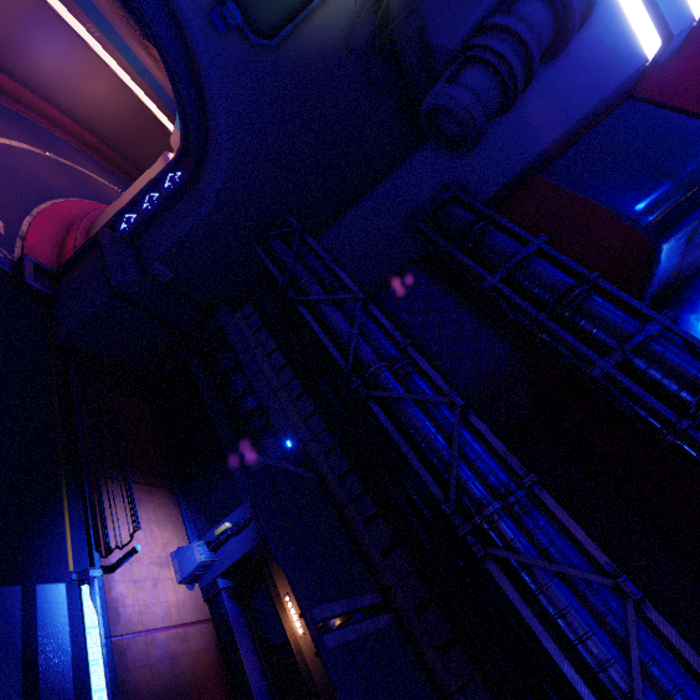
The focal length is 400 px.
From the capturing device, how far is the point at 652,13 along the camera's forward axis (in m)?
18.7

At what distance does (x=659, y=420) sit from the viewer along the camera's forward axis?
1255 cm

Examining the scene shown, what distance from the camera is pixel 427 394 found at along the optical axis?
489 inches

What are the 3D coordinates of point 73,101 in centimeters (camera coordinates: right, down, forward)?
(-2674, -2403, 3775)

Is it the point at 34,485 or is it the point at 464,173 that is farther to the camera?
the point at 464,173

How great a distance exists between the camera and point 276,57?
13.7 meters

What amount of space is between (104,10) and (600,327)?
4101 cm

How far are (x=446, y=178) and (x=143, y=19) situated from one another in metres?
13.6

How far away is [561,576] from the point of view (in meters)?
9.14

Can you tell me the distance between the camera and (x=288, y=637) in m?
11.4

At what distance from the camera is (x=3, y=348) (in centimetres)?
1342

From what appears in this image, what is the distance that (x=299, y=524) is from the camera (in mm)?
9363

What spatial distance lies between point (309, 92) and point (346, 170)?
143 inches

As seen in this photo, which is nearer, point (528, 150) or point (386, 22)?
point (386, 22)

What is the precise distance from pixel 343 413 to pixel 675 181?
16.6 m

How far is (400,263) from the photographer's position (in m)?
19.5

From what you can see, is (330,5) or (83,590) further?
(330,5)

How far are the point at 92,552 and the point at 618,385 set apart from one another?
55.4ft

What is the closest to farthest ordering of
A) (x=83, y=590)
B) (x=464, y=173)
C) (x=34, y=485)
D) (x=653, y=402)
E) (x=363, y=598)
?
(x=363, y=598) < (x=83, y=590) < (x=34, y=485) < (x=653, y=402) < (x=464, y=173)

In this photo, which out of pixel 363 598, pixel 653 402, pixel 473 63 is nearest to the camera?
pixel 363 598

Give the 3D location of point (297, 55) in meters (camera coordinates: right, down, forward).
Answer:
(-1.87, -10.27, 13.98)

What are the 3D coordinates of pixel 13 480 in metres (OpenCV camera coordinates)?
(-9.29, 3.61, 10.49)

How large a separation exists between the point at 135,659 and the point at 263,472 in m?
5.88
